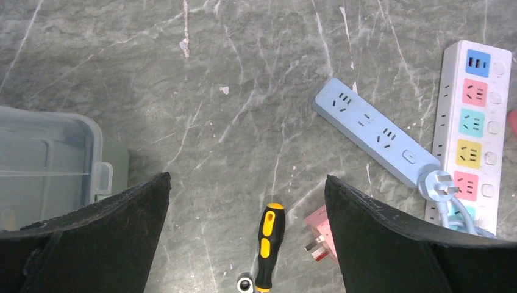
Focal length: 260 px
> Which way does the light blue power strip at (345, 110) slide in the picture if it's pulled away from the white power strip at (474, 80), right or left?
Left
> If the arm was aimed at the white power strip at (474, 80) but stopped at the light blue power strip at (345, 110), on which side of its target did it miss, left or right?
Left
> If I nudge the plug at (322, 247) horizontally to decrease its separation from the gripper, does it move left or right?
Left
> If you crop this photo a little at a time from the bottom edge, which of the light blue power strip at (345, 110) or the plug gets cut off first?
The plug
